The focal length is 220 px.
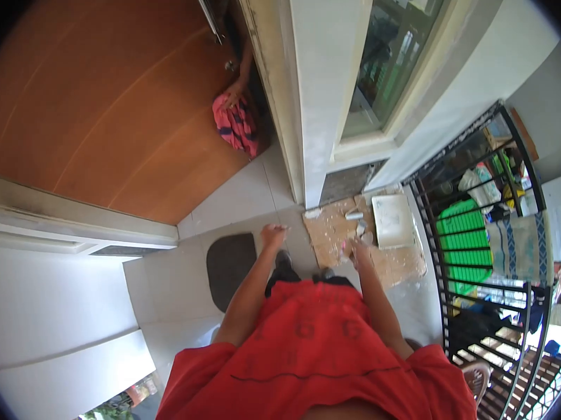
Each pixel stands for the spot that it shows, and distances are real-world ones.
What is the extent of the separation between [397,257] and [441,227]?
1.326 feet

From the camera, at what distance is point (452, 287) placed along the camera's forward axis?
1153 mm

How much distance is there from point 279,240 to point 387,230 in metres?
0.967

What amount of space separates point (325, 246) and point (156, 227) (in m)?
1.170

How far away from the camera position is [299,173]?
2.908 feet

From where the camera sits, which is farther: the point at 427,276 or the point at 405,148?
the point at 427,276

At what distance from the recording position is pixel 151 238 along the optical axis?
1246mm

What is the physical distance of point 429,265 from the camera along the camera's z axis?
3.997ft

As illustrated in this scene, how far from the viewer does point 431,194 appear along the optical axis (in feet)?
4.761

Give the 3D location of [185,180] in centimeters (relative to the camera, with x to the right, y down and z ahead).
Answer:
(-53.8, -17.5, 114.3)

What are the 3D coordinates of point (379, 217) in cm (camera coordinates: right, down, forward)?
(65.1, 4.4, 131.9)

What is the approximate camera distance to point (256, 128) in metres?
1.072

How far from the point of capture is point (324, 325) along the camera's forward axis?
12.32 inches

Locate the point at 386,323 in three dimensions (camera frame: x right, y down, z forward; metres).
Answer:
(0.230, 0.242, 0.378)

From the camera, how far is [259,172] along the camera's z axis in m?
1.436

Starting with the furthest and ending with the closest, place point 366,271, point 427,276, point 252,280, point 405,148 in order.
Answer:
point 427,276
point 405,148
point 366,271
point 252,280

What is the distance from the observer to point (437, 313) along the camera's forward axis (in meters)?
1.185

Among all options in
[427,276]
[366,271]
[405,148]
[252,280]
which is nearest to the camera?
[252,280]

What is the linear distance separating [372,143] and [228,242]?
1069mm

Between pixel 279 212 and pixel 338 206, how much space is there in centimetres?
39.5

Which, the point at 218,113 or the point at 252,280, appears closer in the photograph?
the point at 252,280

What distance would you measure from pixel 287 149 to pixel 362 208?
0.888 m
